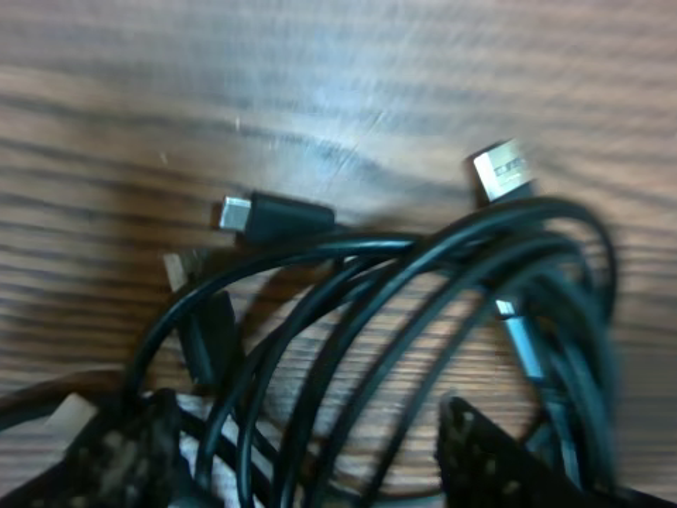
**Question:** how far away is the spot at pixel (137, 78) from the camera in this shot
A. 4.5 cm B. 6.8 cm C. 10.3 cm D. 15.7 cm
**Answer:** C

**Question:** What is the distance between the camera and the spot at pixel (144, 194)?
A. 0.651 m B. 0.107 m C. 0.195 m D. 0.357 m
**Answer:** B

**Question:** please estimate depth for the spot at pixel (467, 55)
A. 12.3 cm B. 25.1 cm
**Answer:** A

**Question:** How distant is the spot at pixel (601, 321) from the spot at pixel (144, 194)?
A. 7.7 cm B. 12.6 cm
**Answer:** B

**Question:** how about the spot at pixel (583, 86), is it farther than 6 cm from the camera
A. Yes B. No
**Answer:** A

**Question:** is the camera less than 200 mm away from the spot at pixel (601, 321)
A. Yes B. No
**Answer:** A

